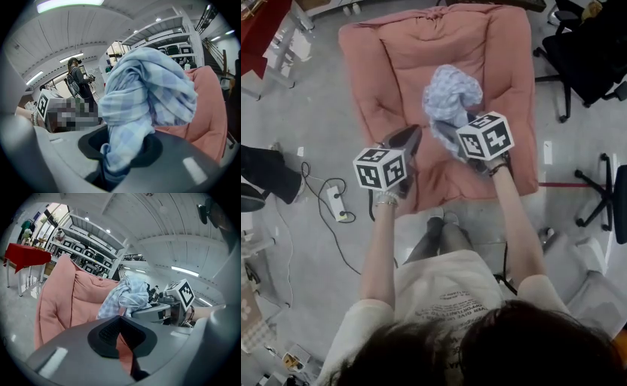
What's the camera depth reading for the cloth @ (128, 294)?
14.2cm
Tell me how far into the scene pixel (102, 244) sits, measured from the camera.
185.6cm
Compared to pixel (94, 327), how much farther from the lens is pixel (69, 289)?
18.5cm
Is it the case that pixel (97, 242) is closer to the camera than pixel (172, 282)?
yes
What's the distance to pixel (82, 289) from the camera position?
31.8cm
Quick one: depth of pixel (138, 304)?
13.6cm
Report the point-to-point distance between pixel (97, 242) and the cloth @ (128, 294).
174.9cm
